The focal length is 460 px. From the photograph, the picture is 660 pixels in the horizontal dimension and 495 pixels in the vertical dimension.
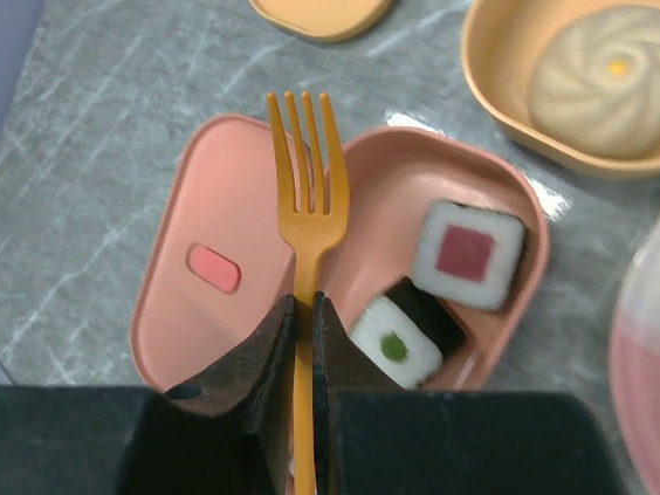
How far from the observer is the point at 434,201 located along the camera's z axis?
20.6 cm

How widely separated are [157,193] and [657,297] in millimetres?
292

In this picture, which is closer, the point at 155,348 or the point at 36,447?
the point at 36,447

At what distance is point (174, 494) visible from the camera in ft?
0.127

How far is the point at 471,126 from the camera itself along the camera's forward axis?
0.225m

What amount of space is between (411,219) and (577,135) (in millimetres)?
82

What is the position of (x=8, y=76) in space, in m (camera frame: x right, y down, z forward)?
(-0.301, -0.160, 0.422)

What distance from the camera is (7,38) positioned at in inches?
16.01

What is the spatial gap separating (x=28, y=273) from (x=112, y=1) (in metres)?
0.235

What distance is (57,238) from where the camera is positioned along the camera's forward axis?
37.2 centimetres

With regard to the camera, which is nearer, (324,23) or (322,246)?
(322,246)

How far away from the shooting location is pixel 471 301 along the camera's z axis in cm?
19.4

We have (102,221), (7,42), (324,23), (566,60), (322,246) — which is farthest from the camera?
(7,42)

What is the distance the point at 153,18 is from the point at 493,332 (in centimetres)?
30.9

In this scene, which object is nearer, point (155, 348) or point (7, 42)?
point (155, 348)

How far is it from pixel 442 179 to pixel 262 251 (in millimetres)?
111

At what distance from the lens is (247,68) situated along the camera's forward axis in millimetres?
287

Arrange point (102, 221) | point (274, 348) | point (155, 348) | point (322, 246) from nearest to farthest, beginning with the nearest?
point (274, 348)
point (322, 246)
point (155, 348)
point (102, 221)

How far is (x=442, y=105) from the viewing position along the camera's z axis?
231 mm

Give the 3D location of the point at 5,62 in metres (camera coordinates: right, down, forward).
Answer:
(-0.299, -0.170, 0.415)

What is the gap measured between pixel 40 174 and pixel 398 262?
32.7cm

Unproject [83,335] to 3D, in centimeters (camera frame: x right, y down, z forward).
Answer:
(-19.3, 6.9, 35.5)

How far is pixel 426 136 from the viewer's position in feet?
0.647
